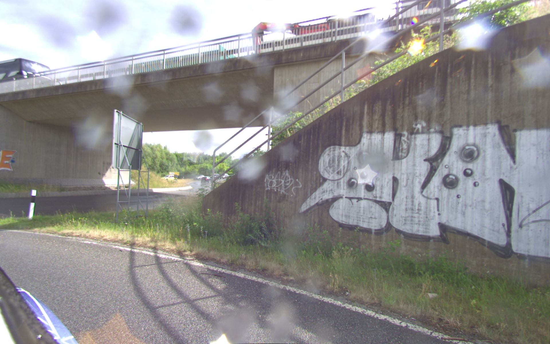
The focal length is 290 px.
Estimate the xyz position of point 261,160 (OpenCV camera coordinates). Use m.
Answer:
(-0.23, -0.26, 7.15)

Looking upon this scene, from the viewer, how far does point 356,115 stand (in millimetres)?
5801

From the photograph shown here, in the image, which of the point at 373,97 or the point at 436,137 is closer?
the point at 436,137

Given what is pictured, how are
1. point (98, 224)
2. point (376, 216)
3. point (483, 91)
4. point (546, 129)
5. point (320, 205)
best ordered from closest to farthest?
1. point (546, 129)
2. point (483, 91)
3. point (376, 216)
4. point (320, 205)
5. point (98, 224)

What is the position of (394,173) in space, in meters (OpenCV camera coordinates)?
(2.29, 0.04, 5.28)

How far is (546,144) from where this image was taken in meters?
3.93

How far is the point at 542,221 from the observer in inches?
154

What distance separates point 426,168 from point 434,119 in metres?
0.84

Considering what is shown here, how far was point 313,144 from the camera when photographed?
6333 millimetres

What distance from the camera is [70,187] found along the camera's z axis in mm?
23826

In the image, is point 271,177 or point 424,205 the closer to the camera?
point 424,205

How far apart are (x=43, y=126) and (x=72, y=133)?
228 centimetres

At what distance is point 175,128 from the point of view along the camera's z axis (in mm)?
24111

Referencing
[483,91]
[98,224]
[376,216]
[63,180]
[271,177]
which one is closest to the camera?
[483,91]

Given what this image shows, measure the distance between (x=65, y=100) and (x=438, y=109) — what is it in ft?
67.8

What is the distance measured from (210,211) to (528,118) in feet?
19.3

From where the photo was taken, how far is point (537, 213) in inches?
155

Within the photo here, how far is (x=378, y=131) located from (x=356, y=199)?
137 cm

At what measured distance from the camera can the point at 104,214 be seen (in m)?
11.8

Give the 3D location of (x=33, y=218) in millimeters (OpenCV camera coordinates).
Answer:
(-8220, 1581, 9882)

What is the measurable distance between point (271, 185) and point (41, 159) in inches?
945

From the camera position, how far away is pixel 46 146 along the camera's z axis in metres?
22.9

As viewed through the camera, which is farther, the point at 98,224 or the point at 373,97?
the point at 98,224
